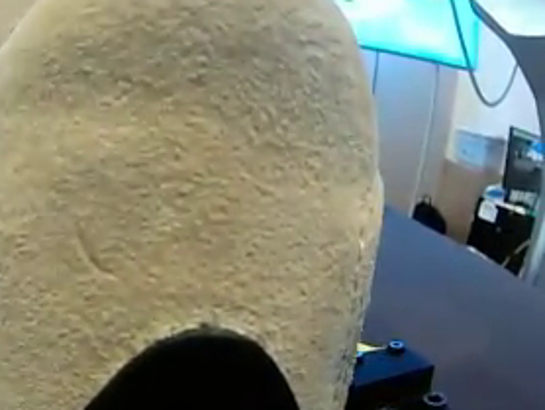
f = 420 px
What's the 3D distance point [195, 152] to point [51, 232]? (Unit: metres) ~0.024 metres
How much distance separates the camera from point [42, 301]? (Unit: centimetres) About 5.3 centimetres.
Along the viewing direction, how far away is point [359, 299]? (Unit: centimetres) 7.3 centimetres.
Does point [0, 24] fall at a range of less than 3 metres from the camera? yes
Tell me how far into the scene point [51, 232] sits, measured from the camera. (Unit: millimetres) 54 millimetres from the camera.
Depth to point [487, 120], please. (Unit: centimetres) Close to 268.8 centimetres.
